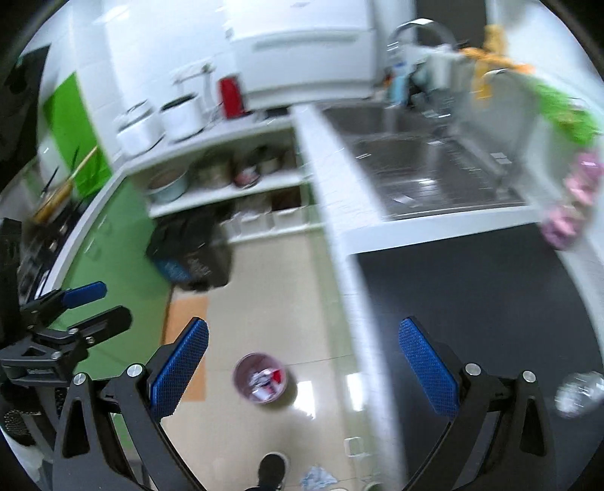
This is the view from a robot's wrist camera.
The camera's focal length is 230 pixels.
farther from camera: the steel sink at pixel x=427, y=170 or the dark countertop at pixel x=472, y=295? steel sink
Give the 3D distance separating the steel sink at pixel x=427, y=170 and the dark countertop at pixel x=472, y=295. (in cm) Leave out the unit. 49.6
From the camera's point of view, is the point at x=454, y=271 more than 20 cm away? yep
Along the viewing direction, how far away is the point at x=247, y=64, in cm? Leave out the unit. 63.9
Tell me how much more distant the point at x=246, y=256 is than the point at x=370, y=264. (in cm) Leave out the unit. 115.9
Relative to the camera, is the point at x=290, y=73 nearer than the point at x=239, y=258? yep
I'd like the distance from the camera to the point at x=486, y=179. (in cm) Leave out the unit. 41.1
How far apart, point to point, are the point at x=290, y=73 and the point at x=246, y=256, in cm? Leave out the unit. 108.3
